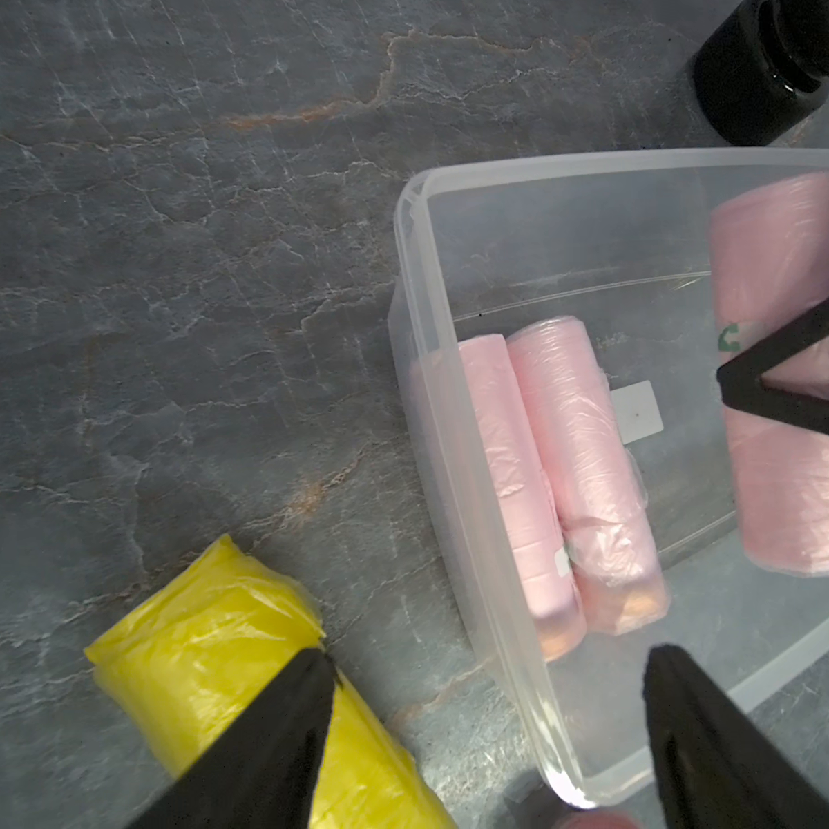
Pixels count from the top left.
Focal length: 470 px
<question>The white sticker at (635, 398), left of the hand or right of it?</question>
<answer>Right!</answer>
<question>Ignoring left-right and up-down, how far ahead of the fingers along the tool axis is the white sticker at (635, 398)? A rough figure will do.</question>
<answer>194 millimetres or so.</answer>
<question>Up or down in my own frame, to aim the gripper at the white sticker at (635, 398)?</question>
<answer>Shift down.</answer>
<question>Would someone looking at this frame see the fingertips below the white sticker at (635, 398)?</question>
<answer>Yes.</answer>
